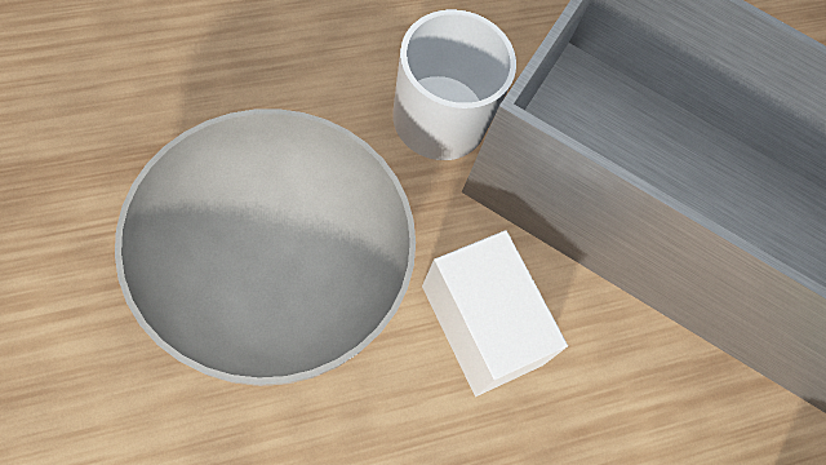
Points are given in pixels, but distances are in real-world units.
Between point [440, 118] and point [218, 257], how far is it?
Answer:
6 inches
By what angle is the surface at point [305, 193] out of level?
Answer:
38 degrees
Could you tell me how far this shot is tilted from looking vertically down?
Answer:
24 degrees
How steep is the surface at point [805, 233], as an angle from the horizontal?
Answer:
0 degrees
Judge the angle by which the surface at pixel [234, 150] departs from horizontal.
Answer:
63 degrees
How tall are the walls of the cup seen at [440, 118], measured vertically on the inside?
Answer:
2 inches
